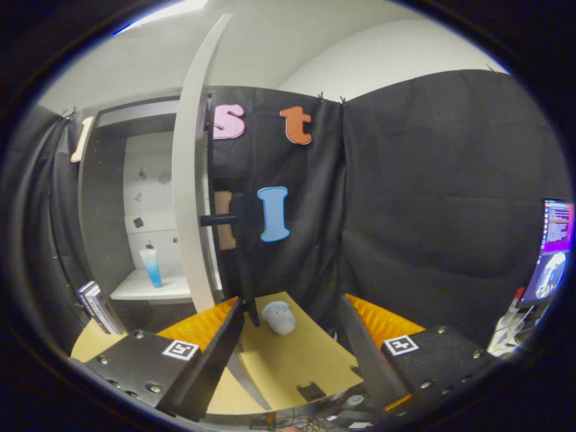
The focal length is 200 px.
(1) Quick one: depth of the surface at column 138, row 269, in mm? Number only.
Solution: 591
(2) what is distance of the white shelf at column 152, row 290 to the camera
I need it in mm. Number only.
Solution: 441
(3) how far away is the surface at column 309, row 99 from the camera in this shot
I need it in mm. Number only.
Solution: 955
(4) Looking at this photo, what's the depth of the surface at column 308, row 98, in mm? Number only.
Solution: 952
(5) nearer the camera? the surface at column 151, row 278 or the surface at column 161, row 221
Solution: surface at column 151, row 278
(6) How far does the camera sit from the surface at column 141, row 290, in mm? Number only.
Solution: 424
